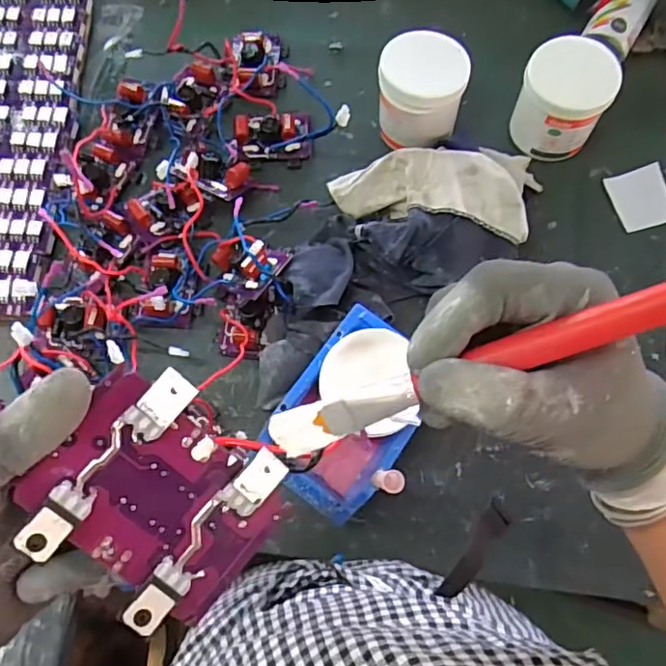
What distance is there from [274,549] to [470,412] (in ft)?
1.42

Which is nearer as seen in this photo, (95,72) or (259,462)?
(259,462)

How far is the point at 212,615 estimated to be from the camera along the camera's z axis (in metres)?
0.45

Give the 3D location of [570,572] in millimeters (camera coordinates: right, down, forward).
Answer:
(230, 231, 552)

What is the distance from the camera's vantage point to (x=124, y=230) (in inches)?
26.21

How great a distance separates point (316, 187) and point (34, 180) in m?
0.34

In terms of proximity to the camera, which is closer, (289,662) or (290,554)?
(289,662)

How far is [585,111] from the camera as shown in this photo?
617mm

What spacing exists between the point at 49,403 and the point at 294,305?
390mm

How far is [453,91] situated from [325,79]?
20.1 centimetres

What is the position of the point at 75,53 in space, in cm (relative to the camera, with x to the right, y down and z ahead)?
(-34.0, -37.0, 75.7)

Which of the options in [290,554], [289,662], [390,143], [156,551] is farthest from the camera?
[390,143]

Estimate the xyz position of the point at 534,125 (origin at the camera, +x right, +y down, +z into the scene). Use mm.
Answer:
(229, -236, 652)

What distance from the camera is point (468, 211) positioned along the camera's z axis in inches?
23.61

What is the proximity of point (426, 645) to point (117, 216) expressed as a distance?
57.3 cm

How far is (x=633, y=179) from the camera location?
66.4cm

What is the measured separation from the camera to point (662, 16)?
70.2cm

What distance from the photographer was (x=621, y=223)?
658 mm

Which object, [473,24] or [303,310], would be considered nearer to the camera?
[303,310]

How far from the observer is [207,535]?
0.24 metres

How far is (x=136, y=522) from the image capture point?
234 mm

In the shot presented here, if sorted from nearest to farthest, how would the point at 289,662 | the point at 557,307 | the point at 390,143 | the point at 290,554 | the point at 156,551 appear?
the point at 557,307, the point at 156,551, the point at 289,662, the point at 290,554, the point at 390,143

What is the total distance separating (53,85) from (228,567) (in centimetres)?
71.0
